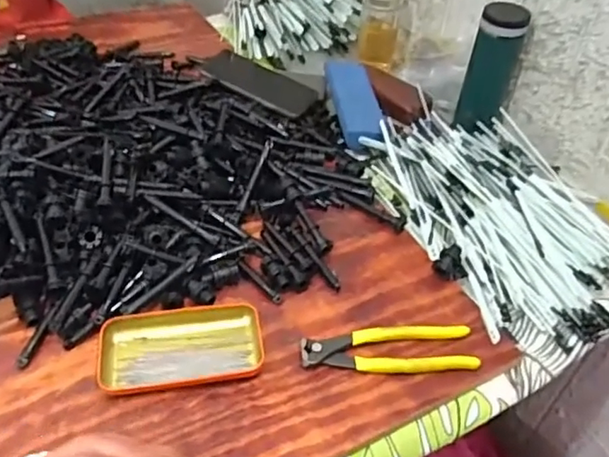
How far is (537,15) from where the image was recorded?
2.413 ft

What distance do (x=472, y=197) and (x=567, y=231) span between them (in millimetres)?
118

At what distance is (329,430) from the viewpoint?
483 millimetres

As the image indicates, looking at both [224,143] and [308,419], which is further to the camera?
[224,143]

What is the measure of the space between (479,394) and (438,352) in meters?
0.054

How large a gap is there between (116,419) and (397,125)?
52.4 cm

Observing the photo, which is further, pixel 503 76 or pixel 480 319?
pixel 503 76

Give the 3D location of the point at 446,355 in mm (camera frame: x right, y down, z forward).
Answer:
(135, 121, 532)

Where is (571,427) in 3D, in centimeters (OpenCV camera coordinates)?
(43.8, 32.6, 91.9)

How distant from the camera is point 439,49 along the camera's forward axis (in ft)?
2.874

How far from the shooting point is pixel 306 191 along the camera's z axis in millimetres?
676

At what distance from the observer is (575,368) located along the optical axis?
0.862 m

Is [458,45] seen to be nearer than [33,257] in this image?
No

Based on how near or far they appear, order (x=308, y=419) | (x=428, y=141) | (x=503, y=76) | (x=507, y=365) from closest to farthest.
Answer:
(x=308, y=419) → (x=507, y=365) → (x=428, y=141) → (x=503, y=76)

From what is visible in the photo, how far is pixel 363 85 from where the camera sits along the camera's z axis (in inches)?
32.87

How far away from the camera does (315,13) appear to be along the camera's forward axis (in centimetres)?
103.2

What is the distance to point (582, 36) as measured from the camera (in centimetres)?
69.0

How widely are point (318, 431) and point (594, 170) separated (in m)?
0.510

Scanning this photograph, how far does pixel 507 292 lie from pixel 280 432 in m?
0.288

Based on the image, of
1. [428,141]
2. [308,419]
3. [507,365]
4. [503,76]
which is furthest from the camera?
[503,76]

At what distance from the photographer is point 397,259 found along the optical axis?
636mm

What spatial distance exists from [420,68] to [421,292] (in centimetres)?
46.6

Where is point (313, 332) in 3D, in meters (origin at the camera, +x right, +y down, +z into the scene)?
(0.009, 0.103, 0.553)
